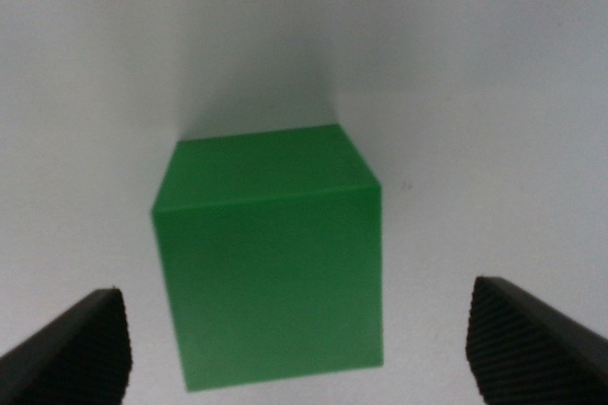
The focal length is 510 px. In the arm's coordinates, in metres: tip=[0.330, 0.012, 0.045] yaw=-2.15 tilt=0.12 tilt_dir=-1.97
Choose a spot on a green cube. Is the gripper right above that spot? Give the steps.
Green cube: pixel (271, 258)
Where the gripper would land: (305, 342)
Gap right in the picture ≈ -0.008 m
Gap up in the picture ≈ 0.025 m
Picture right, in the arm's axes = (cos(yaw), sin(yaw)) = (cos(-2.15), sin(-2.15)) = (-0.547, -0.837)
Picture up, in the arm's axes = (-sin(yaw), cos(yaw)) = (0.837, -0.547)
Move = gap right × picture right + gap up × picture up = -0.008 × (-0.547, -0.837) + 0.025 × (0.837, -0.547) = (0.025, -0.007) m
New position = tip + move = (0.330, 0.012) + (0.025, -0.007) = (0.355, 0.005) m
Length of the move = √(0.025² + (-0.007)²) = 0.026 m
Lined up (within 0.02 m)? 0.026 ≥ 0.02, so no
